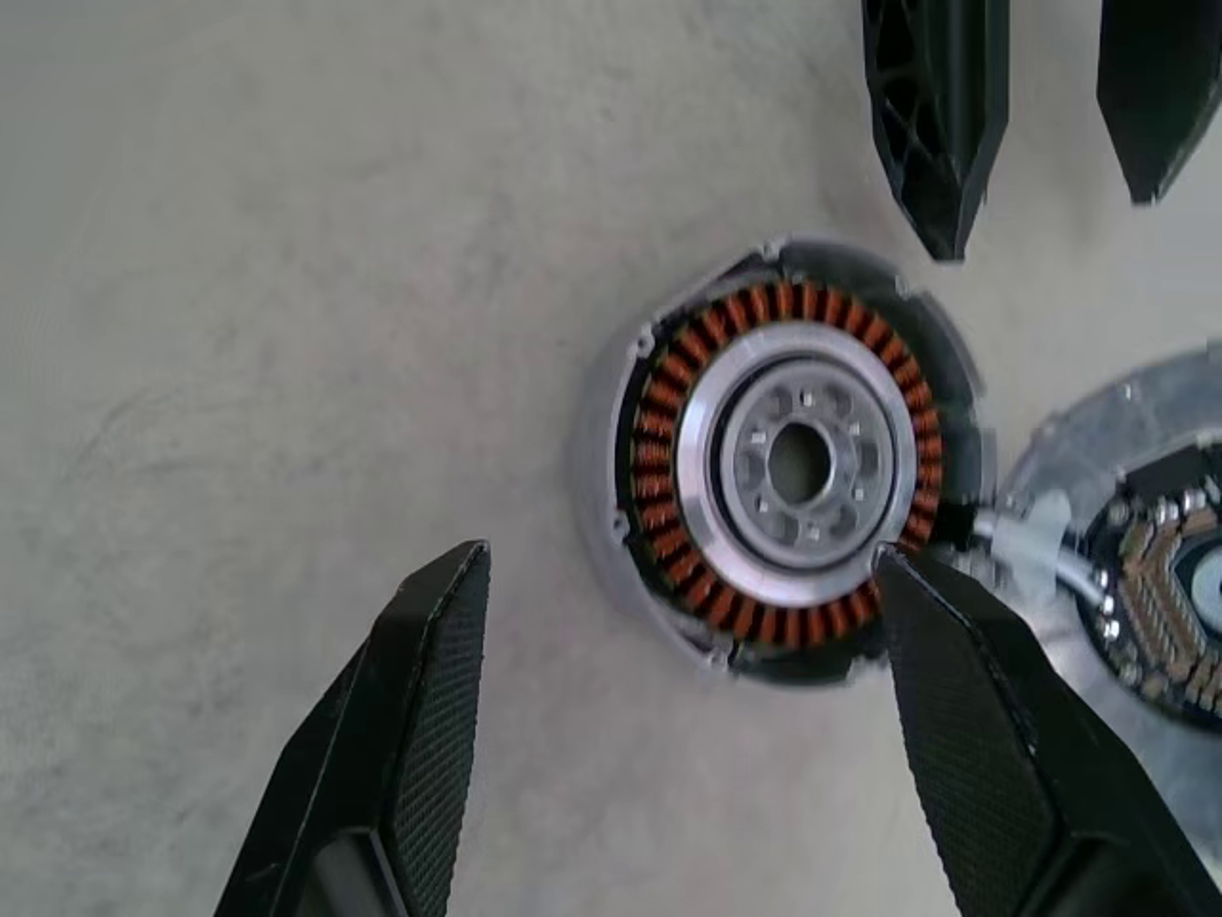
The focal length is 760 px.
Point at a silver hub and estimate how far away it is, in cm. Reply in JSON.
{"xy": [791, 459], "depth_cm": 16.8}
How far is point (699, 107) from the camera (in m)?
0.18
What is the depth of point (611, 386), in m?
0.16
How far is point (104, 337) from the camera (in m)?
0.14
